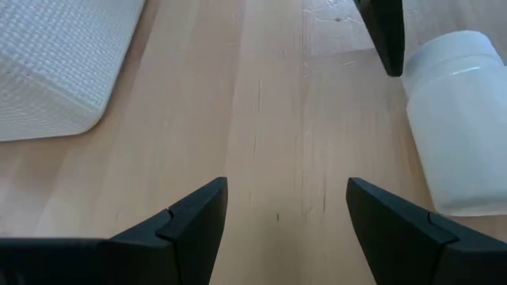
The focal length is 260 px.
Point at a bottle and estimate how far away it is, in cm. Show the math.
Position in the image: (455, 75)
Opposite edges: (454, 32), (454, 214)
Size in pixels = 214 - 32 = 182 px
Physical size ≈ 7.8 cm
Distance = focal length * physical size / size in pixels = 260 * 7.8 / 182 = 11.1 cm
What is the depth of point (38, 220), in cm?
18.2
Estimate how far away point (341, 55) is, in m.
0.167
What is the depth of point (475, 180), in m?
0.094
